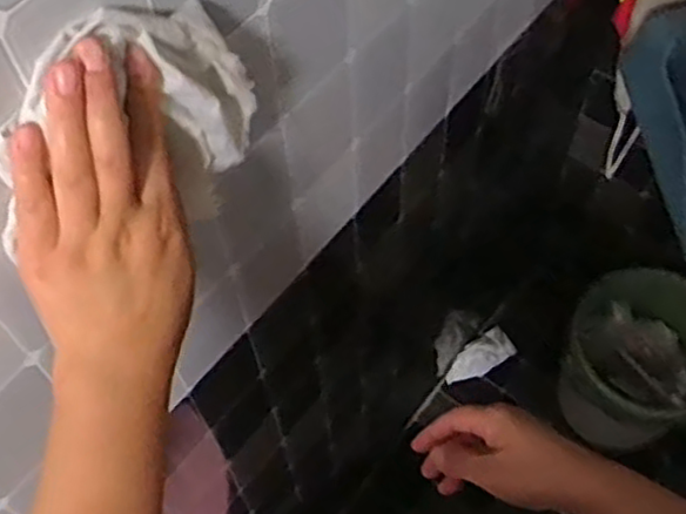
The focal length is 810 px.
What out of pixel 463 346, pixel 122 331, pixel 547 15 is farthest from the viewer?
pixel 463 346

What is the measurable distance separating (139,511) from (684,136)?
679 mm

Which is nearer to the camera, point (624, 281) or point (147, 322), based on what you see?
point (147, 322)

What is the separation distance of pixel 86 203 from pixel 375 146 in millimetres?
359

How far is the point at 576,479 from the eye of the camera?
0.540 metres

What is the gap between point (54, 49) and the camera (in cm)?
35.4

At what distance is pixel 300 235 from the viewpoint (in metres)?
0.676

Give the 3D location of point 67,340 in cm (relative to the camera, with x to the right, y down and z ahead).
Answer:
(-13.4, 4.1, 38.9)

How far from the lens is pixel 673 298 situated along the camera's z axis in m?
1.386

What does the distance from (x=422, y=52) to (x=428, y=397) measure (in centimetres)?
95.2

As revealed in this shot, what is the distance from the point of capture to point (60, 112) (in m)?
0.354

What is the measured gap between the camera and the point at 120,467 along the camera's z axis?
14.61 inches

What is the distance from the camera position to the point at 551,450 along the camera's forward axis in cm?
54.8

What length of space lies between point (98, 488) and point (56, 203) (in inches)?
5.18

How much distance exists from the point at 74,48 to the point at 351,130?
32.0 cm

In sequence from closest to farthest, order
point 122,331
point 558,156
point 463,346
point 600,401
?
point 122,331 → point 600,401 → point 558,156 → point 463,346

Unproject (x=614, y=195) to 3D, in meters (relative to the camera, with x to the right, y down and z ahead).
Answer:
(0.479, -0.109, 1.451)

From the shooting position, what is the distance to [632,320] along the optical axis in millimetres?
1425

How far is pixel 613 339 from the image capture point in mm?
1376

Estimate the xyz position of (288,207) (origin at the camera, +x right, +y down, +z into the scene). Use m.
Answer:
(-0.043, -0.039, 0.635)

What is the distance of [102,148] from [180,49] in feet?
0.252

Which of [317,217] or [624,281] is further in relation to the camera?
[624,281]
